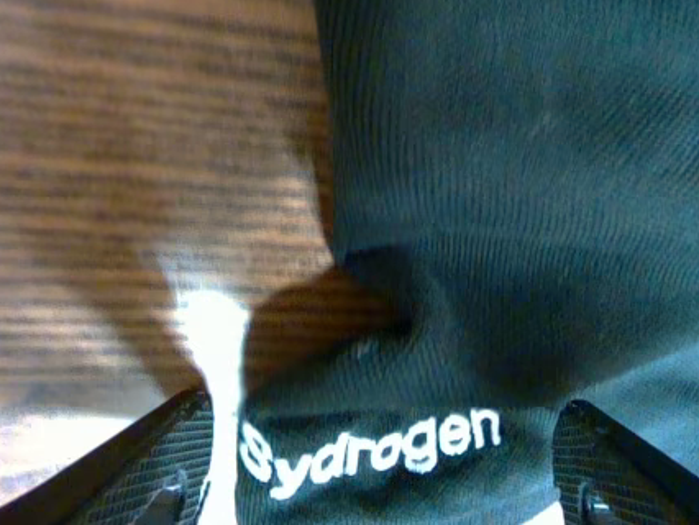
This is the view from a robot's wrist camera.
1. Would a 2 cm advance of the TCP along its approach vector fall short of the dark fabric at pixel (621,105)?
Nope.
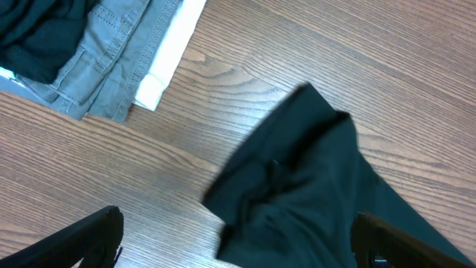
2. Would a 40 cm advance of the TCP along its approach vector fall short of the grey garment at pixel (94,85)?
Nope.
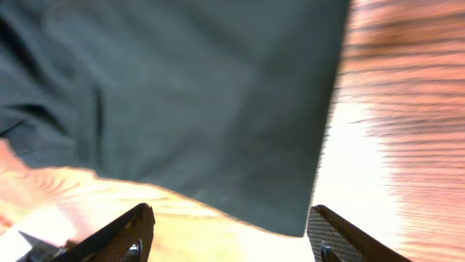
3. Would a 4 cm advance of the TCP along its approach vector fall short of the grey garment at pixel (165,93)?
Yep.
